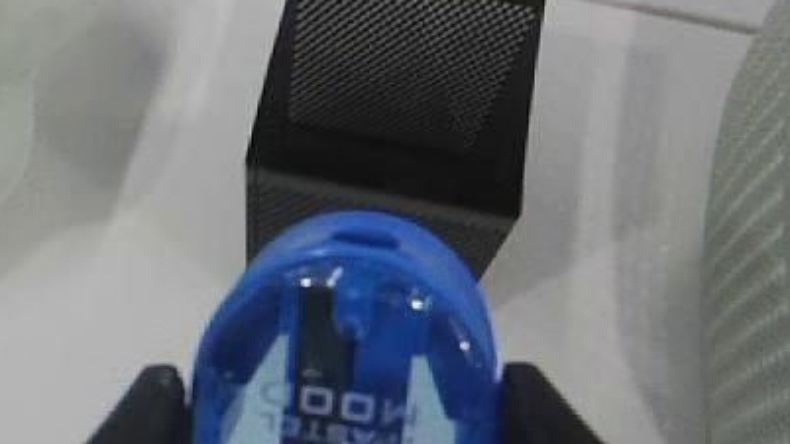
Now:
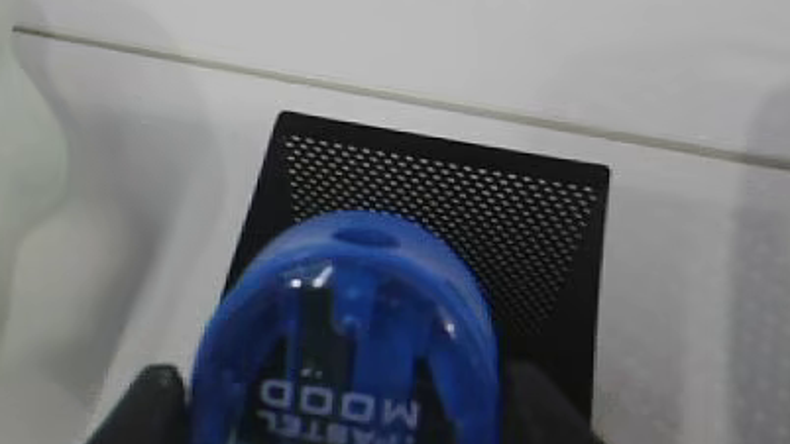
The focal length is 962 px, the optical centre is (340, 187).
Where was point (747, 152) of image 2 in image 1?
[641, 2]
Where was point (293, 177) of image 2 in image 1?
[301, 1]
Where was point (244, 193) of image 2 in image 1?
[234, 25]
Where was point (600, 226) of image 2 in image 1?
[535, 43]
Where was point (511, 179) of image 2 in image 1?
[470, 3]
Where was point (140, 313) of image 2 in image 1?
[152, 120]
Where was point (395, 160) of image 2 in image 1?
out of view
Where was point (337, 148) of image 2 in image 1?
out of view
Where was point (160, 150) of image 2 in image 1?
out of view
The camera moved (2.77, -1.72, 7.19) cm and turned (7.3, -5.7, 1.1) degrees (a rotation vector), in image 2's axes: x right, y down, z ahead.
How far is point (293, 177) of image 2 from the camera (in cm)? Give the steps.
In image 1: (301, 1)
Lens distortion: small
Corrected for the turn = (301, 1) rotated by (-7.3, 5.7, -1.1) degrees = (394, 126)
Disparity in x = 394 - 293 = 101 px
Pixels from centre = 394 - 340 = 54 px
Depth = (focal length * move right - pixels from centre * move ahead) / disparity = (962 * 2.77 - 54 * 7.19) / 101 = (2664.74 - 388.26) / 101 = 2276.48 / 101 = 22.5 cm
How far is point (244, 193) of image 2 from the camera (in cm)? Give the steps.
In image 1: (234, 25)
Lens distortion: small
Corrected for the turn = (234, 25) rotated by (-7.3, 5.7, -1.1) degrees = (329, 151)
Disparity in x = 329 - 244 = 85 px
Pixels from centre = 329 - 340 = -11 px
Depth = (focal length * move right - pixels from centre * move ahead) / disparity = (962 * 2.77 - (-11) * 7.19) / 85 = (2664.74 - (-79.09)) / 85 = 2743.83 / 85 = 32.3 cm
